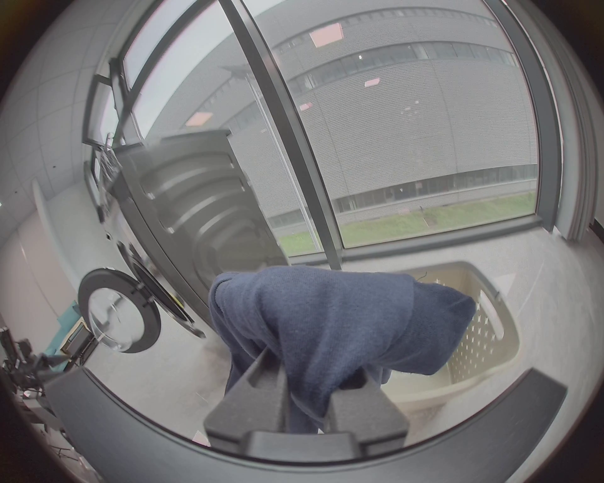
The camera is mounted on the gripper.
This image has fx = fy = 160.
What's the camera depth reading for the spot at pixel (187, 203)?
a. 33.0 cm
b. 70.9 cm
a. 33.0 cm
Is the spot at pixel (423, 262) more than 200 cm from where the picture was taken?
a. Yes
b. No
b. No
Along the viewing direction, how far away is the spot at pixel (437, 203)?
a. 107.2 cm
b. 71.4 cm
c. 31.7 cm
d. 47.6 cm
b. 71.4 cm
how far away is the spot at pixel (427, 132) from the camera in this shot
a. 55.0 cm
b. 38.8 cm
a. 55.0 cm
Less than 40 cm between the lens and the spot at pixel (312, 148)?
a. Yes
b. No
b. No
